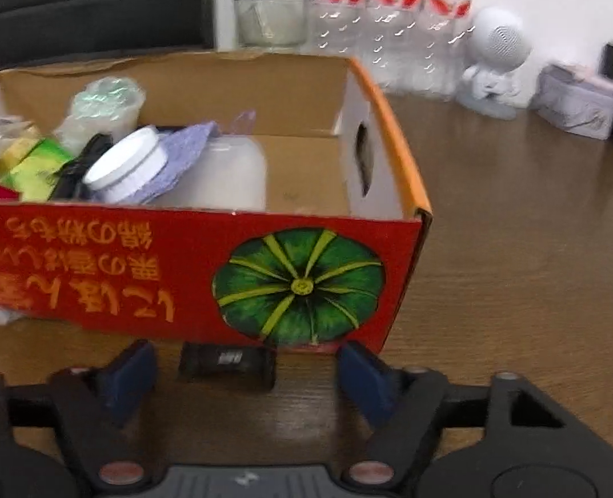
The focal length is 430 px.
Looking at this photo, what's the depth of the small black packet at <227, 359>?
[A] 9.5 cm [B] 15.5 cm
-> B
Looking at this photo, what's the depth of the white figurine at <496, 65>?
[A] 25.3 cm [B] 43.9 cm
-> B
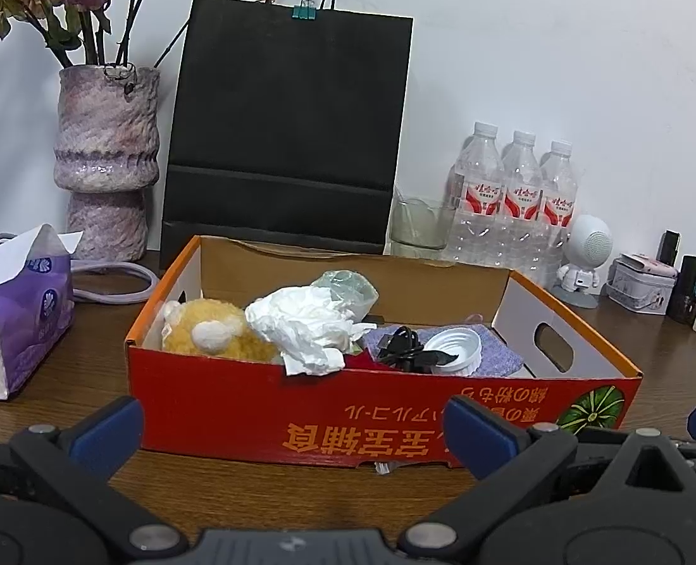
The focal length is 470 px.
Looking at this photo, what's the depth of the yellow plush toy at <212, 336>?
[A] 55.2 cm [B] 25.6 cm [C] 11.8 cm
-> B
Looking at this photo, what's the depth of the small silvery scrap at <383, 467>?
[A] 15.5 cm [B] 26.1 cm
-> B
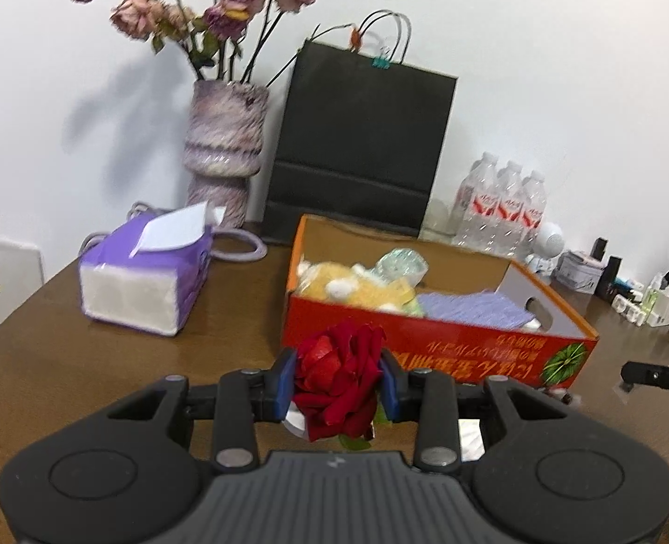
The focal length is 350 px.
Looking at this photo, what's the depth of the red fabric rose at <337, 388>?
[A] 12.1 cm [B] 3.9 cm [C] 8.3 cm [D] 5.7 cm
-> A
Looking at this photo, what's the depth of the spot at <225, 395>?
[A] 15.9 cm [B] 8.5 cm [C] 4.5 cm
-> B
